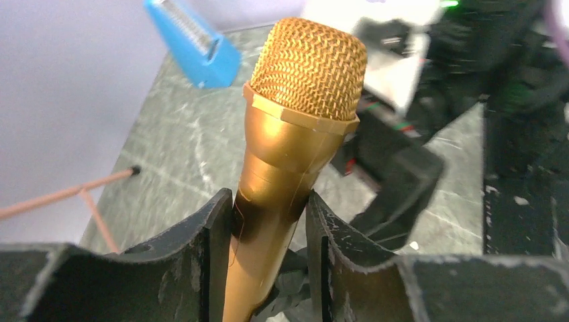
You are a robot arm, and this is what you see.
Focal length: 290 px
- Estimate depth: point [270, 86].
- Looks like 4.0 inches.
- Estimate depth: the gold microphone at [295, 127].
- Looks like 4.0 inches.
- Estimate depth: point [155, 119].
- Looks like 26.5 inches.
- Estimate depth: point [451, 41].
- Looks like 7.4 inches.
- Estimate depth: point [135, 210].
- Looks like 22.6 inches.
